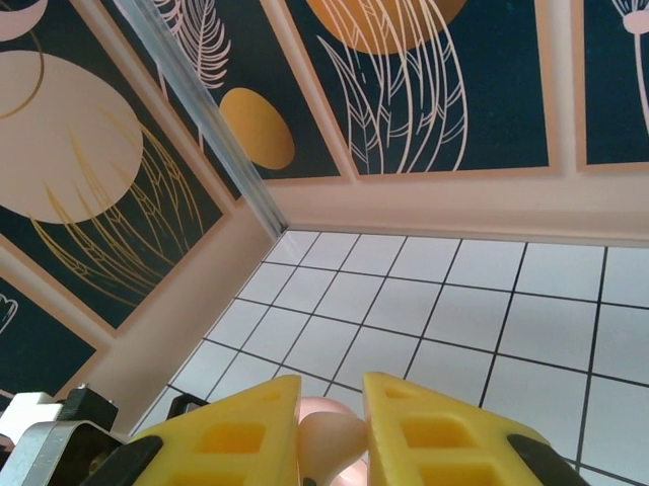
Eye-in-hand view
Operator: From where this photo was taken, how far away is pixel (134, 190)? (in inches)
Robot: 27.8 in
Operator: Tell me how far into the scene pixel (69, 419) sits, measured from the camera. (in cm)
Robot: 15.5 cm
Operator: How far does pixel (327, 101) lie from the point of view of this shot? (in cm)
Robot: 64.7 cm
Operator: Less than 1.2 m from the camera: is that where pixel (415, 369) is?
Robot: yes
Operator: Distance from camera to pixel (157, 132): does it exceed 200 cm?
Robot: no
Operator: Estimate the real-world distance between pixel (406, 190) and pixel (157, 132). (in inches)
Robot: 18.3 in
